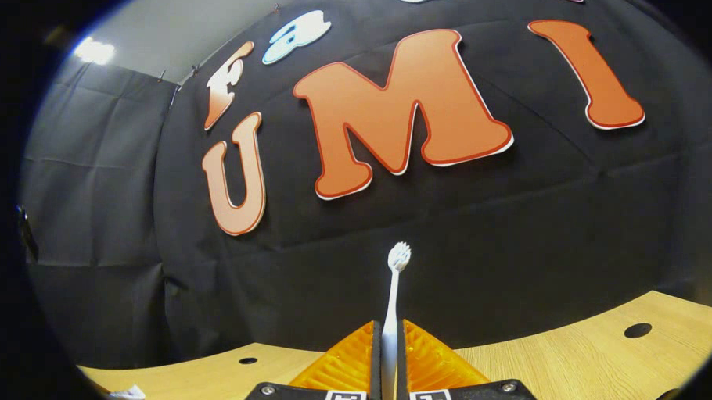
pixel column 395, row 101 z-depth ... 397 millimetres
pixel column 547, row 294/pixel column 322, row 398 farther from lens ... Pixel column 547, row 294
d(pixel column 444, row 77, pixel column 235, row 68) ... 631 millimetres
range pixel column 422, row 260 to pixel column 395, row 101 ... 311 millimetres
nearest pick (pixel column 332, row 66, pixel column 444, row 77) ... Pixel column 444, row 77
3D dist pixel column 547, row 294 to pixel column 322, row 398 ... 426 millimetres
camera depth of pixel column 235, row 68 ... 614 millimetres
